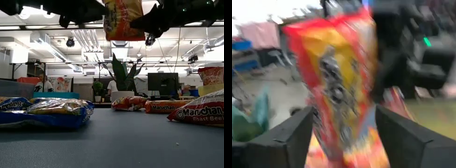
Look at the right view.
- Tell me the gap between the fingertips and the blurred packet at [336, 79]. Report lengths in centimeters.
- Estimated at 2.8 centimeters.
